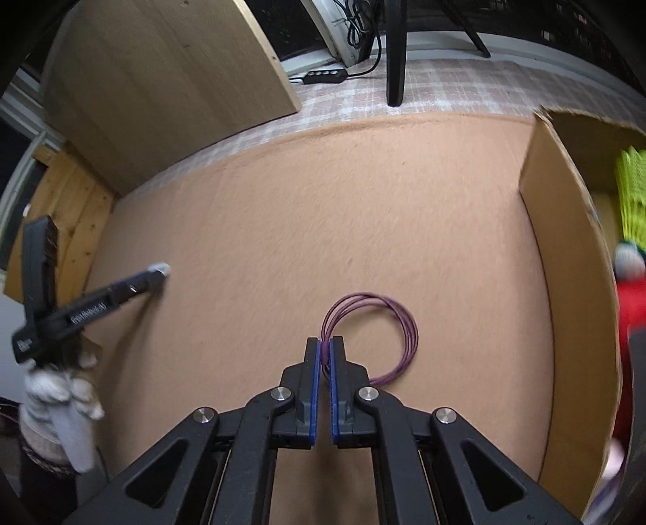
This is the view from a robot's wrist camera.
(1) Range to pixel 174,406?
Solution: 179 mm
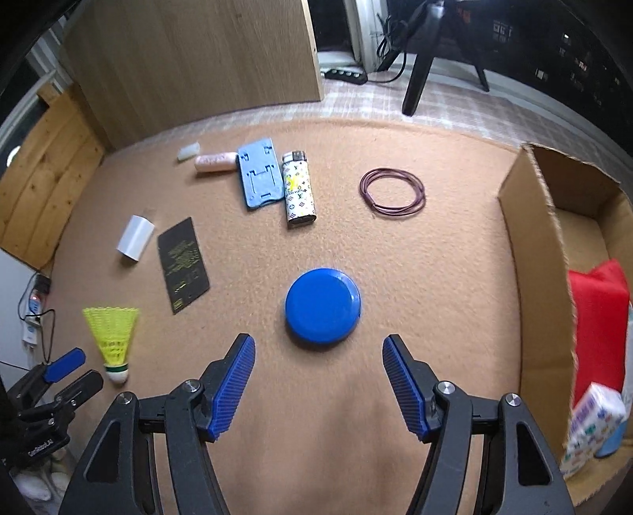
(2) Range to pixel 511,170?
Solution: 133 mm
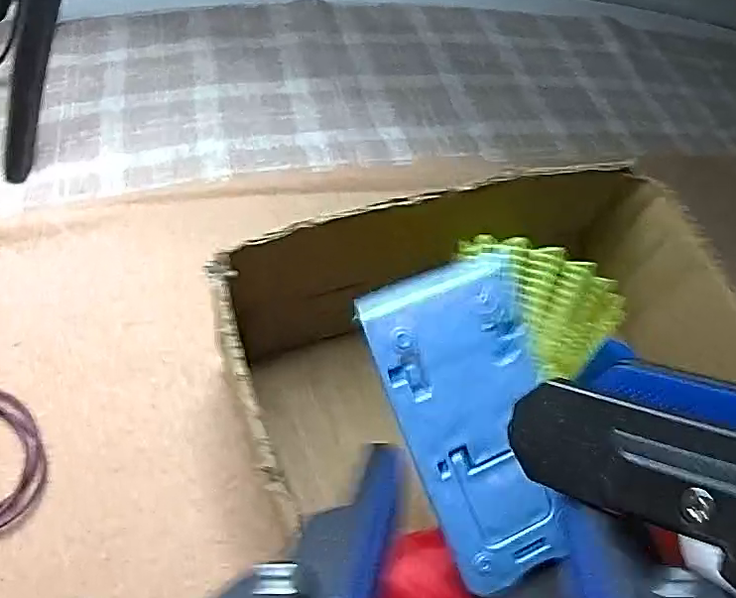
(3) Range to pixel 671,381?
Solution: 119 mm
